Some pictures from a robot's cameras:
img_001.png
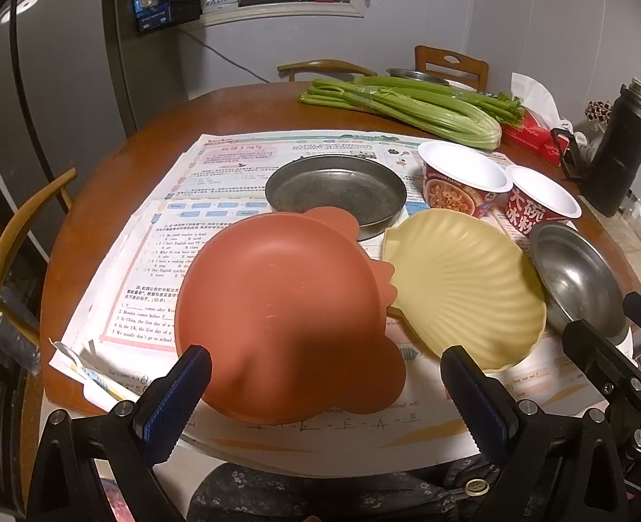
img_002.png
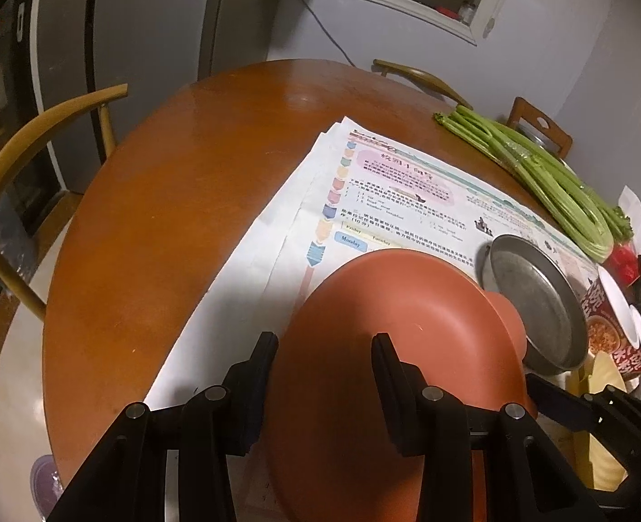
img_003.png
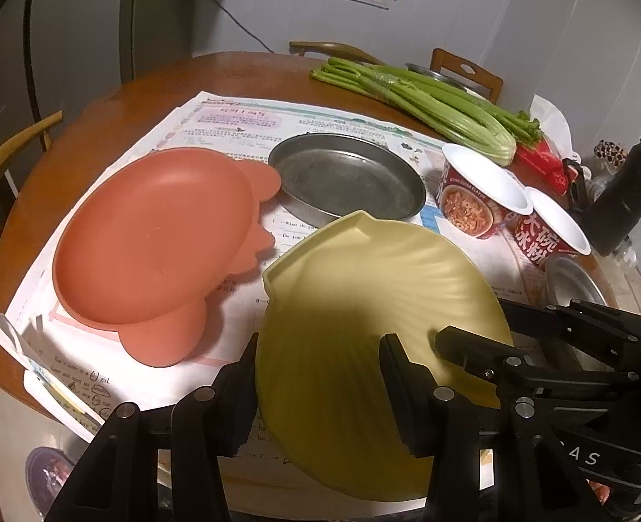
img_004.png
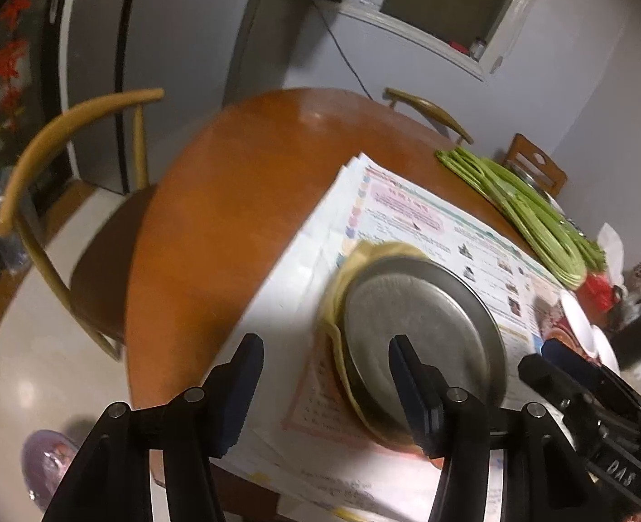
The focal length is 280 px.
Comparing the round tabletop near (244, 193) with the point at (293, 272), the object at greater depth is the round tabletop near (244, 193).
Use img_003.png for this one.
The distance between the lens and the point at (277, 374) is 10.3 centimetres.
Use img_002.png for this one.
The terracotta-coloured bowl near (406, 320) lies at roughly 14.3 centimetres from the camera.
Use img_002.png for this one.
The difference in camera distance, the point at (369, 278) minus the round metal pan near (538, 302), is -6.0 centimetres.
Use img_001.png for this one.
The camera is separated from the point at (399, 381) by 13.9 centimetres.
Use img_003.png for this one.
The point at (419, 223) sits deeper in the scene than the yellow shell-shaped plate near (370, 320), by 9.0 centimetres.
